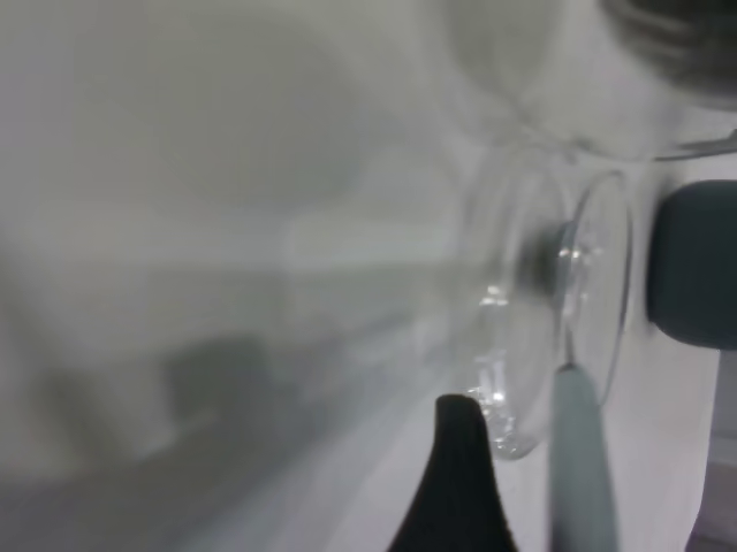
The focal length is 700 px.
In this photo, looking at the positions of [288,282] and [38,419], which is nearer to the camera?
[38,419]

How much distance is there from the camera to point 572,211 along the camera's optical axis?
10.44 inches

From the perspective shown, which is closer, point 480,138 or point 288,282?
point 288,282

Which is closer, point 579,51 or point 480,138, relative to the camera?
point 480,138

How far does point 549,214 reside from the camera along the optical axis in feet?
0.796

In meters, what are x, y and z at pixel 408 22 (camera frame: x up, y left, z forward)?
(0.056, -0.007, 0.150)

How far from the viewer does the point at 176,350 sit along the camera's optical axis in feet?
0.345

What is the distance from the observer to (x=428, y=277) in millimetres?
171

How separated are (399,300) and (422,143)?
3.7 centimetres

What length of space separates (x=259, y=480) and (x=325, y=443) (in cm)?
2.0

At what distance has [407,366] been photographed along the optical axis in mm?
168

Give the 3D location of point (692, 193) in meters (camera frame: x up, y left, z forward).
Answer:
(0.049, -0.173, 0.389)

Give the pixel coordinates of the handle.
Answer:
[578, 461]

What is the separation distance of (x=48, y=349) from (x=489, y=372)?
147 mm

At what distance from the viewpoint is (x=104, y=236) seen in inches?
3.62

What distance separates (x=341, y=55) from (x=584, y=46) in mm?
155

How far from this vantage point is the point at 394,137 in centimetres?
15.1

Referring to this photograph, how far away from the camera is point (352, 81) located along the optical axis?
0.445 feet
